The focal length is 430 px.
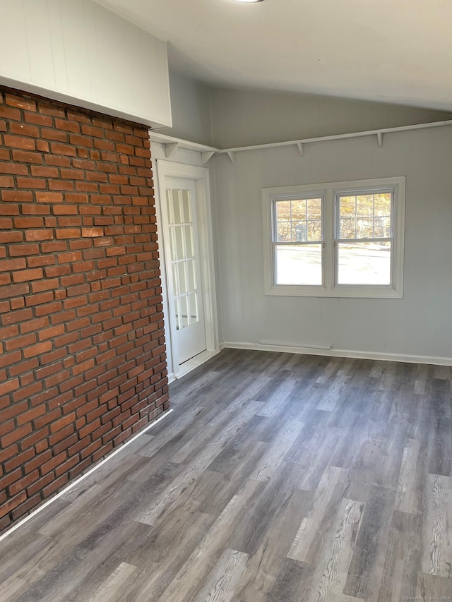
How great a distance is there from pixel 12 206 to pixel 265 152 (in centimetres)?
333

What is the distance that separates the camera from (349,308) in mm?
4836

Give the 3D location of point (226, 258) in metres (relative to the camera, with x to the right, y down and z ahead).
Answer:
(0.00, -0.53, 5.38)

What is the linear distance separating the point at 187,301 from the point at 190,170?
1446 millimetres

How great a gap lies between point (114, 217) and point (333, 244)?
263 centimetres

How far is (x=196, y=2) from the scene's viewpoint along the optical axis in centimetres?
249

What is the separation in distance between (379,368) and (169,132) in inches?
129

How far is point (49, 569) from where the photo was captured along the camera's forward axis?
6.79ft

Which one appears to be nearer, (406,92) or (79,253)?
(79,253)

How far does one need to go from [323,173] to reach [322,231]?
2.07ft

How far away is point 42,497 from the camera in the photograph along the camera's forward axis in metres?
2.54

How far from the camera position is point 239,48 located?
318 centimetres

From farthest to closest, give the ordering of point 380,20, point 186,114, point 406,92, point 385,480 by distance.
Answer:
point 186,114 → point 406,92 → point 385,480 → point 380,20

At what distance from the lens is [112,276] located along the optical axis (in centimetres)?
307

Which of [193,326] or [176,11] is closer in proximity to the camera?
[176,11]

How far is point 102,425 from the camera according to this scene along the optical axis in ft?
9.91

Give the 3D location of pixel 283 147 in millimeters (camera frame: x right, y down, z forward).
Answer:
(654, -1742, 4852)

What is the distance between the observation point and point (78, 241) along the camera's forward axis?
109 inches

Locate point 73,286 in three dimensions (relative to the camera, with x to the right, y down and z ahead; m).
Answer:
(-0.97, -0.09, 2.72)

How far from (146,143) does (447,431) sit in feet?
10.4

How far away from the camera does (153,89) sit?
3.20 metres

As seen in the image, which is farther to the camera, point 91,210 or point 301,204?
point 301,204

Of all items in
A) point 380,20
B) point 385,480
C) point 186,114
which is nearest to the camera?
point 380,20
